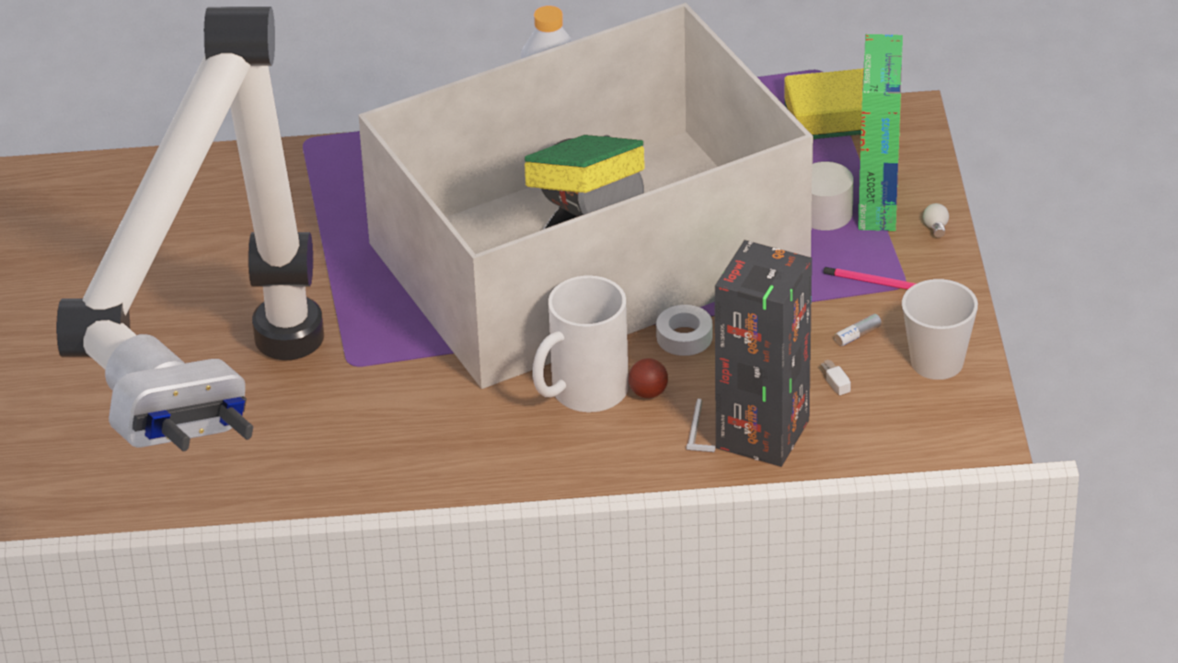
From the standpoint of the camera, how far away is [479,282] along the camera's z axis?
356.3 centimetres

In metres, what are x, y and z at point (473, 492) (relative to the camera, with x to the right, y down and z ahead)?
(-0.112, 0.155, 3.543)

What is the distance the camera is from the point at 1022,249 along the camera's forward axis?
477.0 centimetres

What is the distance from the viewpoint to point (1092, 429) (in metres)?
4.51

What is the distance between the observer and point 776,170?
3672 mm

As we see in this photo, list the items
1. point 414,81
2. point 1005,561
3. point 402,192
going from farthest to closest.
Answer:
point 414,81
point 402,192
point 1005,561

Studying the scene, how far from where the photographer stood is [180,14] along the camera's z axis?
5208 mm

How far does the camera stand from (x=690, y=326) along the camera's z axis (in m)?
3.71

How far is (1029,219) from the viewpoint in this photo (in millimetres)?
4815

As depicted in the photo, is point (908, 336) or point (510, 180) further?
point (510, 180)

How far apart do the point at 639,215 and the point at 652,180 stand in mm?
276

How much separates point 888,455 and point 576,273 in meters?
0.36

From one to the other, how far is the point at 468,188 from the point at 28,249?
46.5 cm

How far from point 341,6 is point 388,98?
0.23m

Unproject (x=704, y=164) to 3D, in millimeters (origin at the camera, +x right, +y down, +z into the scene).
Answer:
(123, -178, 3905)

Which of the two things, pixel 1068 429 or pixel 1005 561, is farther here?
pixel 1068 429

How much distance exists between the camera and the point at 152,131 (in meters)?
5.01
